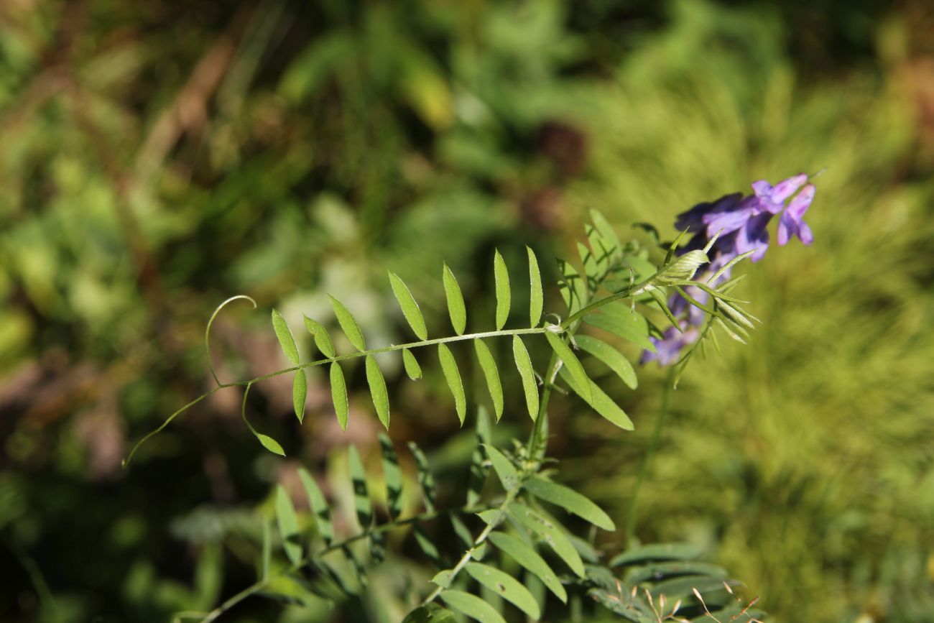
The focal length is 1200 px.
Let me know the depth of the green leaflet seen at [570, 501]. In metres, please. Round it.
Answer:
0.25 metres.
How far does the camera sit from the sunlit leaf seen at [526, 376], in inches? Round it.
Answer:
10 inches.
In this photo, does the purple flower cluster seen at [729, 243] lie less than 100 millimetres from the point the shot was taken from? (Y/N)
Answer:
N.
